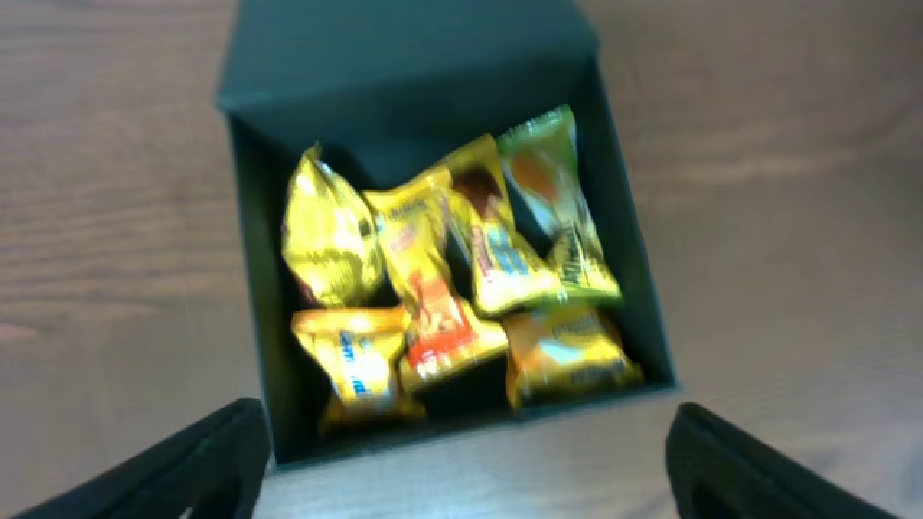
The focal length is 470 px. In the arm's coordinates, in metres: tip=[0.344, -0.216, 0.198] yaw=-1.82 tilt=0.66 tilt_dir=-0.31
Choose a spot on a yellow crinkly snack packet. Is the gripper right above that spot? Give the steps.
Yellow crinkly snack packet: pixel (351, 338)
Where the gripper would land: (446, 379)
Gap right in the image ≈ -0.052 m
Gap up in the image ≈ 0.022 m
Image right, in the arm's axes = (cos(yaw), sin(yaw)) = (cos(-1.82), sin(-1.82)) = (-0.247, -0.969)
Image up, in the arm's axes = (-sin(yaw), cos(yaw)) = (0.969, -0.247)
Move = gap right × image right + gap up × image up = -0.052 × (-0.247, -0.969) + 0.022 × (0.969, -0.247) = (0.034, 0.045) m
Target = tip + move = (0.344, -0.216) + (0.034, 0.045) = (0.378, -0.171) m
Length of the move = √(0.034² + 0.045²) = 0.056 m
Lined up (within 0.02 m)? 0.056 ≥ 0.02, so no
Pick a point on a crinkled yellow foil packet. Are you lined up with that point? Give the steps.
Crinkled yellow foil packet: pixel (332, 253)
Where the gripper would land: (446, 379)
Gap right in the image ≈ -0.069 m
Gap up in the image ≈ 0.073 m
Image right, in the arm's axes = (cos(yaw), sin(yaw)) = (cos(-1.82), sin(-1.82)) = (-0.247, -0.969)
Image up, in the arm's axes = (-sin(yaw), cos(yaw)) = (0.969, -0.247)
Move = gap right × image right + gap up × image up = -0.069 × (-0.247, -0.969) + 0.073 × (0.969, -0.247) = (0.088, 0.049) m
Target = tip + move = (0.344, -0.216) + (0.088, 0.049) = (0.432, -0.167) m
Length of the move = √(0.088² + 0.049²) = 0.101 m
Lined up (within 0.02 m)? 0.101 ≥ 0.02, so no
